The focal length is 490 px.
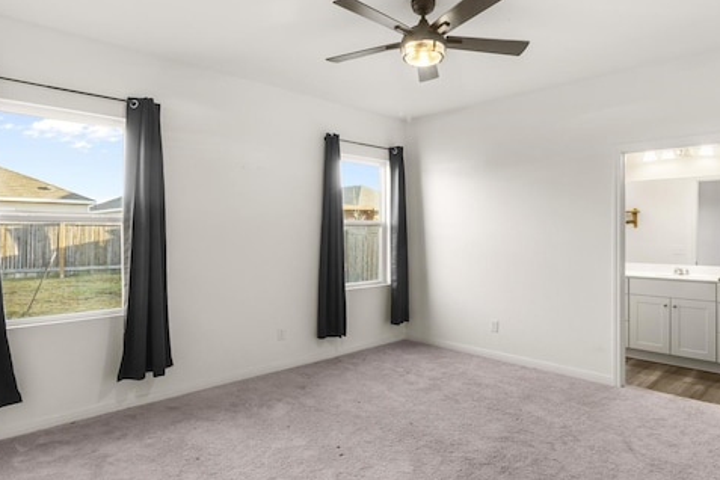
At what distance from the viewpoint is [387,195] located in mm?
5561

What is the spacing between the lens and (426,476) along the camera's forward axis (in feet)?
8.60

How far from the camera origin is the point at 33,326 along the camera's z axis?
10.4 feet

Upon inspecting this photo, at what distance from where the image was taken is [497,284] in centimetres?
484

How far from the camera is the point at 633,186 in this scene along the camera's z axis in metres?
5.47

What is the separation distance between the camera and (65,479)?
2.60 m

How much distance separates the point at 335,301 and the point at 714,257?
389 centimetres

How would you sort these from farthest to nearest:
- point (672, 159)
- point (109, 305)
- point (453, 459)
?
point (672, 159)
point (109, 305)
point (453, 459)

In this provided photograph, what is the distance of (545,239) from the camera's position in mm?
4471

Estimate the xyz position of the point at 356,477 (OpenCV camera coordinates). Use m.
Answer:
(-0.02, 1.25, 2.61)

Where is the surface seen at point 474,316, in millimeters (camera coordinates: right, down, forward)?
(1180, 781, 5046)

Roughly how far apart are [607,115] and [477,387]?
8.21 feet

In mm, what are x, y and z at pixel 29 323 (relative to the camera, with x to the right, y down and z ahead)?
(-2100, 530, 3154)

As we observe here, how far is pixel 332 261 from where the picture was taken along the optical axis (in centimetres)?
474

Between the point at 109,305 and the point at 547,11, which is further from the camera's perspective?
the point at 109,305

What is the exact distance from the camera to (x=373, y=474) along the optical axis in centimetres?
264

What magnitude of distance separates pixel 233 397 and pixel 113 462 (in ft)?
3.59

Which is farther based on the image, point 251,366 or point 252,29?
point 251,366

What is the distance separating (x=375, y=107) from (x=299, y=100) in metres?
0.88

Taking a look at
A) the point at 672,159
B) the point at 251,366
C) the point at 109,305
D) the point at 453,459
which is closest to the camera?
the point at 453,459

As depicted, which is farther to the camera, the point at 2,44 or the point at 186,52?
the point at 186,52

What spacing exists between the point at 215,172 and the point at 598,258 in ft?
10.8

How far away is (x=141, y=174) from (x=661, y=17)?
3.55 m
